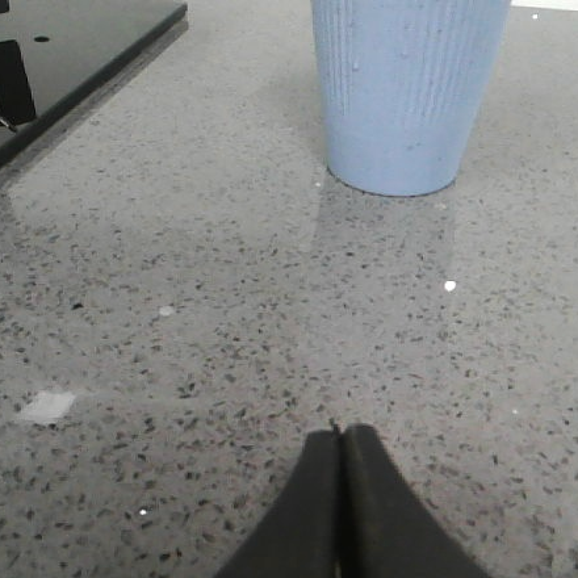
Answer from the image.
Locate a pale blue ribbed cup with one point. Answer "not visible" if you can't see it.
(406, 86)
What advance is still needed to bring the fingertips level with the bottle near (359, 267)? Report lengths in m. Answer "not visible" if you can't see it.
not visible
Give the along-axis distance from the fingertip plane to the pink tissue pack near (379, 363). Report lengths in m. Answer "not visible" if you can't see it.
not visible
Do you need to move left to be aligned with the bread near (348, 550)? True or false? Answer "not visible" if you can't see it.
not visible
